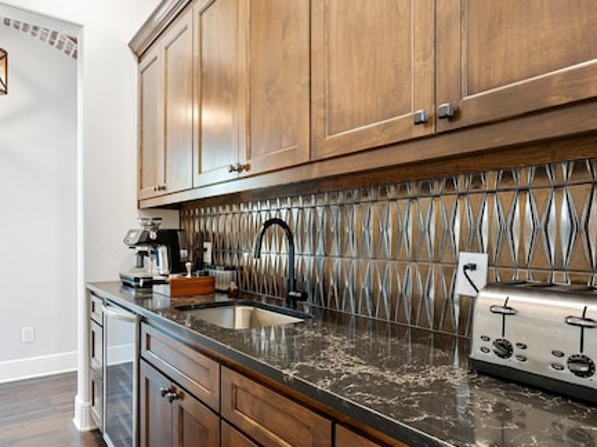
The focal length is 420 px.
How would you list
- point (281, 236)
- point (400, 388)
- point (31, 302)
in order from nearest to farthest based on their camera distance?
point (400, 388) < point (281, 236) < point (31, 302)

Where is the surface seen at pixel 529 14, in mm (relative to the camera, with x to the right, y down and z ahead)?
(442, -403, 863)

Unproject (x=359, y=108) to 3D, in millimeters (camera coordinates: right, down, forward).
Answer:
(167, -321, 1199)

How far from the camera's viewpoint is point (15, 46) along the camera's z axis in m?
3.40

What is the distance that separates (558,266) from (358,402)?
67cm

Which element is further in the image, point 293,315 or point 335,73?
point 293,315

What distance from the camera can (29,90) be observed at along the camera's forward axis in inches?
135

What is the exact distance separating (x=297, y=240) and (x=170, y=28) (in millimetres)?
1398

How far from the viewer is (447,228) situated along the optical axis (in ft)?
4.32

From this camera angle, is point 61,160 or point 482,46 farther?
point 61,160

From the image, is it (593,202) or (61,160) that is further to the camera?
(61,160)

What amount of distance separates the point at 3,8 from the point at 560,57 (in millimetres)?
2798

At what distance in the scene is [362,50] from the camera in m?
1.19

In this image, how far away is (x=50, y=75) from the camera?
3.54m

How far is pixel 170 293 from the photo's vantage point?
197cm

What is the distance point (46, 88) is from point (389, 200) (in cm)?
341

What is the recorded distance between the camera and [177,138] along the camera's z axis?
2.21 m

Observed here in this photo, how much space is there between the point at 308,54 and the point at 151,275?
1.60m

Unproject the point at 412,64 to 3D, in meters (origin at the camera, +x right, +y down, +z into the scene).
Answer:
(0.27, -0.39, 1.06)

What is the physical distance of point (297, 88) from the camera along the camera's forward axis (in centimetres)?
140

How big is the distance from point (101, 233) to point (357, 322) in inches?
73.7

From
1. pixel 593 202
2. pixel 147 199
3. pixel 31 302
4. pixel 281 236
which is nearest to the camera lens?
pixel 593 202

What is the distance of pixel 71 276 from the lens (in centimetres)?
356
